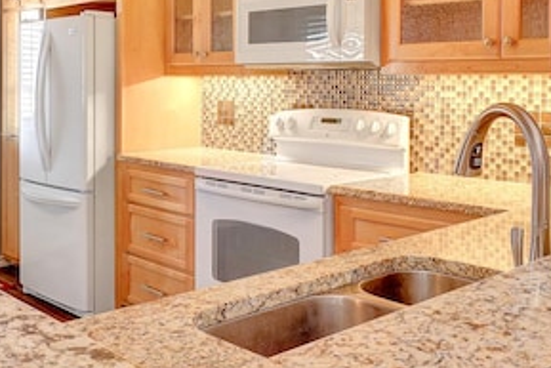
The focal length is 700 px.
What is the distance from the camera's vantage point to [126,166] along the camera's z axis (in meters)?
3.61

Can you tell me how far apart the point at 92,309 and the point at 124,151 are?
0.86m

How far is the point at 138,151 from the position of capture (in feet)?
12.1

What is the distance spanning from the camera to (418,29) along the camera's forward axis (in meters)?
2.83

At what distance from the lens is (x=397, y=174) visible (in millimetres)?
3043

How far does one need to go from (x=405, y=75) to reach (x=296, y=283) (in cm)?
201

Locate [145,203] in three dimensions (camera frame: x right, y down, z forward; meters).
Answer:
(-0.66, 0.10, 3.52)

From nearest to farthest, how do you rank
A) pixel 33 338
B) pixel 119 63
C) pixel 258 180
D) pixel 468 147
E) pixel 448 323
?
1. pixel 33 338
2. pixel 448 323
3. pixel 468 147
4. pixel 258 180
5. pixel 119 63

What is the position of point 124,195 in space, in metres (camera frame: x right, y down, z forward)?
(-0.79, 0.06, 3.63)

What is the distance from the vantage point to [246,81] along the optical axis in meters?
3.74

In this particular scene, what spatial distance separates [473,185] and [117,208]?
180 centimetres

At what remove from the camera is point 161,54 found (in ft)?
12.3

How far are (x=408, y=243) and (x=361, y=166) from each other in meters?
1.57

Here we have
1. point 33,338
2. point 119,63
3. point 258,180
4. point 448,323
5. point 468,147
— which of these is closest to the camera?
point 33,338

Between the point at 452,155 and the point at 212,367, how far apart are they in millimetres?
2289

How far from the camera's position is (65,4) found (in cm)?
394

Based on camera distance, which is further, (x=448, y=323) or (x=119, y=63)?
(x=119, y=63)

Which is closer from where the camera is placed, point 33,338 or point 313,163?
point 33,338

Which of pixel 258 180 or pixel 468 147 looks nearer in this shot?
pixel 468 147

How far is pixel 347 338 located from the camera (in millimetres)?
813

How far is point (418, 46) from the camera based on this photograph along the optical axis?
2817mm

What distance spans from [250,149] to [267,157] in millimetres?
229

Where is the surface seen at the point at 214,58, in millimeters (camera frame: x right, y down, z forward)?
(-310, -637, 3507)
